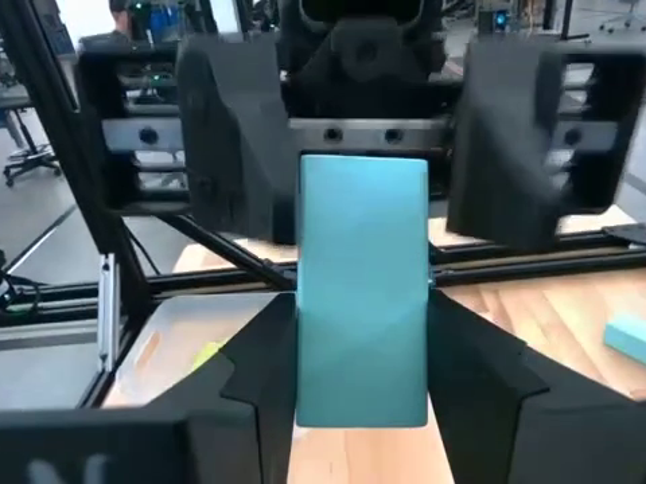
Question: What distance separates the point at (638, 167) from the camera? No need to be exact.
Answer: 9 ft or so.

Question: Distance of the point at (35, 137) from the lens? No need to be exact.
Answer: The camera is 12 ft from the point at (35, 137).

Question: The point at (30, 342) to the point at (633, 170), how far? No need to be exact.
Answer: Approximately 11 ft.

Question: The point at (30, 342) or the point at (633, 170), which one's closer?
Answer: Going with the point at (30, 342).

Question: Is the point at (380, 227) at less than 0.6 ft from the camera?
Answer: Yes

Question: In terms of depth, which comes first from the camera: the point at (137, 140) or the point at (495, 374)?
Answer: Looks like the point at (495, 374).

